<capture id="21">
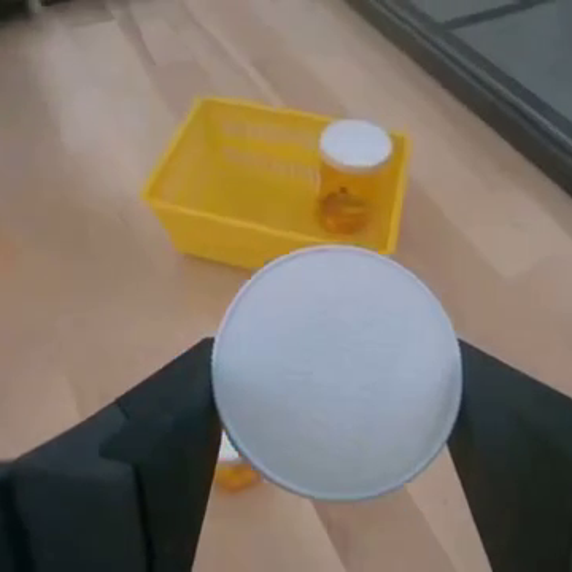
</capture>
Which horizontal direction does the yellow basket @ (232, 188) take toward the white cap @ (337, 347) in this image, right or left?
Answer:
Right.
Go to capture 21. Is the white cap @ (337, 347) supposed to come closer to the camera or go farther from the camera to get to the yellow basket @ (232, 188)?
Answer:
Farther.
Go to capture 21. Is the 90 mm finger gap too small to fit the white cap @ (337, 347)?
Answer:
No.
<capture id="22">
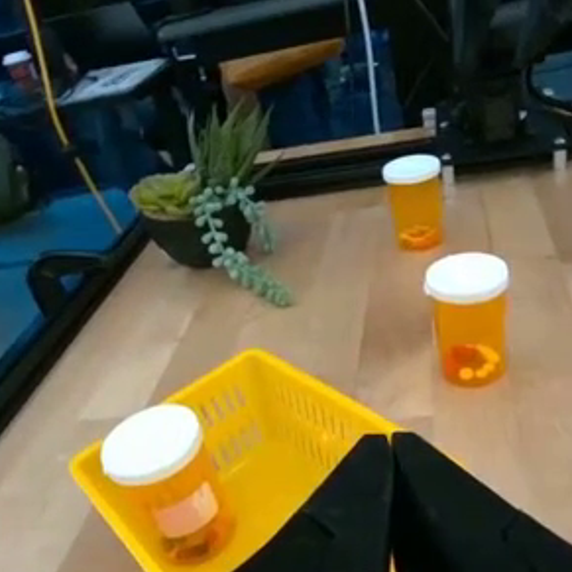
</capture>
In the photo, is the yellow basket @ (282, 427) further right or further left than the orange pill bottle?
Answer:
Right.
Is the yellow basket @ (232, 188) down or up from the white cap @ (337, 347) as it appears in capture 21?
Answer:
Up.
